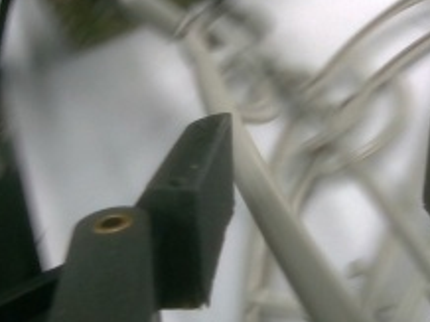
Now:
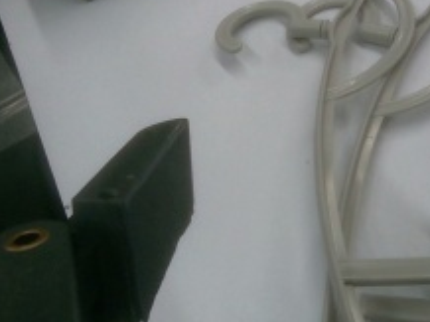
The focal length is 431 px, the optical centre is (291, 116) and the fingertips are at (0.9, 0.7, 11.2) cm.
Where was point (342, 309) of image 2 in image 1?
out of view
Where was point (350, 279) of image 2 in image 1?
[265, 308]
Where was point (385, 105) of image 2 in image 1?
[316, 170]
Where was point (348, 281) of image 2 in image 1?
[263, 312]
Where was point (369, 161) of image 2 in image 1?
[296, 216]
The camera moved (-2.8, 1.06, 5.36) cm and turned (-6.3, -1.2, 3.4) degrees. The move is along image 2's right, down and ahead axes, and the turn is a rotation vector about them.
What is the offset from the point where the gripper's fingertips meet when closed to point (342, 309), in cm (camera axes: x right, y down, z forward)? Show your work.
Match in image 1: out of view, so can't triangulate
Depth ≈ 17.6 cm
Right of the camera = (x - centre x) * depth / focal length = (342 - 291) * 17.6 / 431 = 2.1 cm
Down from the camera = (y - centre y) * depth / focal length = (309 - 116) * 17.6 / 431 = 7.9 cm
From the fingertips = (right, down, depth) - fingertips = (2.1, 7.9, 17.6) - (0.9, 0.7, 11.2) = (1.2, 7.2, 6.4) cm
Between the fingers? no
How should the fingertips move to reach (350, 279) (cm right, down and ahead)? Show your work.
Match in image 1: (265, 308)
Lens distortion: small
Corrected for the turn = (265, 308) rotated by (6.3, 1.2, -3.4) degrees = (285, 254)
Shift in x = 285 - 350 = -65 px
Pixels from centre = 285 - 291 = -6 px
Depth = (focal length * move right - pixels from centre * move ahead) / shift = (431 * (-2.8) - (-6) * 5.36) / (-65) = (-1206.8 - (-32.16)) / (-65) = -1174.64 / (-65) = 18.1 cm
Right of the camera = (x - centre x) * depth / focal length = (350 - 291) * 18.1 / 431 = 2.5 cm
Down from the camera = (y - centre y) * depth / focal length = (279 - 116) * 18.1 / 431 = 6.8 cm
From the fingertips = (right, down, depth) - fingertips = (2.5, 6.8, 18.1) - (0.9, 0.7, 11.2) = (1.6, 6.1, 6.9) cm
Between the fingers? no
